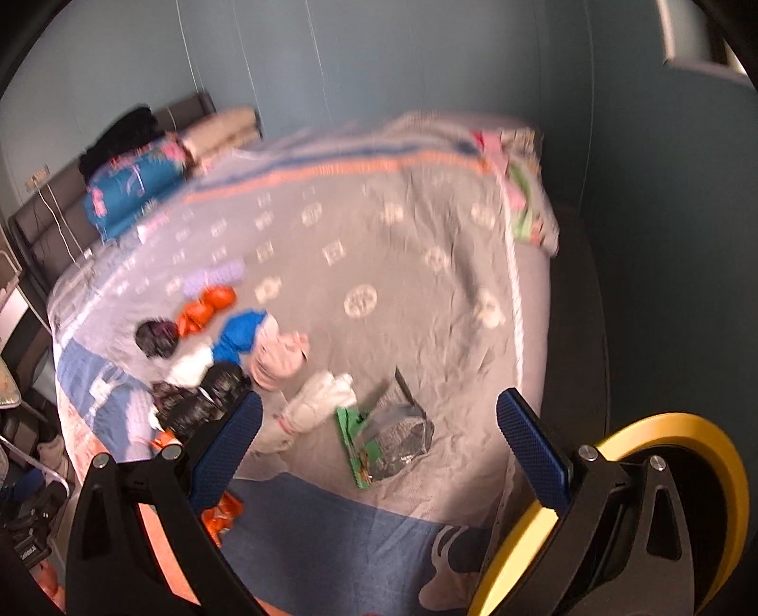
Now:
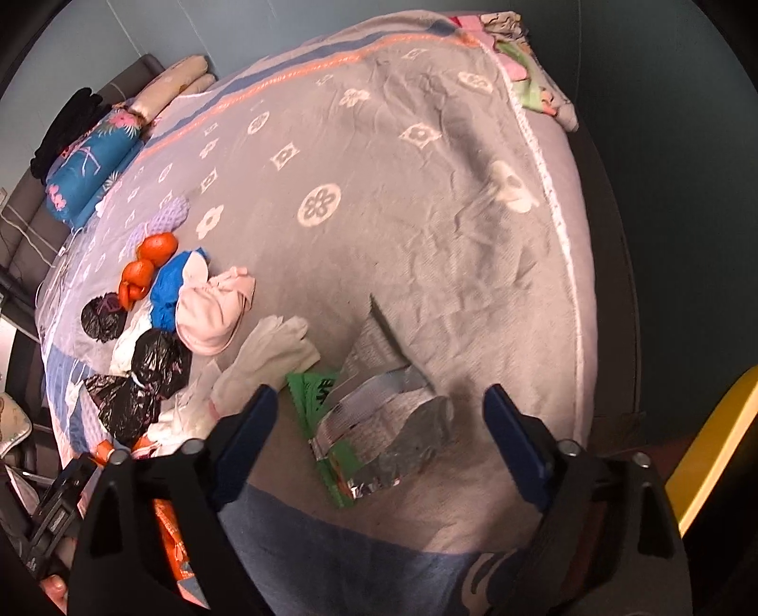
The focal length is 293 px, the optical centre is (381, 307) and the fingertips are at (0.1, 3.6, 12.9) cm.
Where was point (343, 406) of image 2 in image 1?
[375, 422]
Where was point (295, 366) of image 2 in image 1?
[341, 402]
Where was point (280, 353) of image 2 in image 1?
[333, 392]
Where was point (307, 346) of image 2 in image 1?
[351, 391]
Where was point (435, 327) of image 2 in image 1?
[429, 390]
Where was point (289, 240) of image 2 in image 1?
[338, 323]
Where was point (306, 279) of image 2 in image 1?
[350, 351]
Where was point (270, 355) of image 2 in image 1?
[330, 393]
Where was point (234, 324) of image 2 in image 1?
[296, 371]
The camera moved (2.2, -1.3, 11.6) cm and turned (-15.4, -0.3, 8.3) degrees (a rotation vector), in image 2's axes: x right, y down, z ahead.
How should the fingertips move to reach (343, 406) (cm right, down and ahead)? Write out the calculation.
In image 1: (375, 422)
Lens distortion: too large to triangulate
Depth ≈ 12.0 cm
Right of the camera ≈ -1.6 cm
Down from the camera ≈ 4.2 cm
Offset = (right, down, depth) - fingertips = (-1.6, 4.2, 12.0) - (0.1, 3.6, 12.9) = (-1.7, 0.6, -0.9) cm
Between the fingers? yes
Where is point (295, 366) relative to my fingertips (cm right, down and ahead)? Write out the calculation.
In image 1: (341, 402)
Lens distortion: small
With the camera's turn undone = (341, 402) rotated by (15.4, 0.3, -8.3) degrees = (352, 325)
Disparity in x = 352 - 295 = 57 px
Pixels from centre = 352 - 381 = -29 px
Depth = (focal length * move right - pixels from centre * move ahead) / disparity = (293 * 2.2 - (-29) * 11.6) / 57 = (644.6 - (-336.4)) / 57 = 981 / 57 = 17.2 cm
Right of the camera ≈ -5.3 cm
Down from the camera ≈ 3.6 cm
Offset = (right, down, depth) - fingertips = (-5.3, 3.6, 17.2) - (0.1, 3.6, 12.9) = (-5.4, 0.0, 4.3) cm
Between the fingers? no
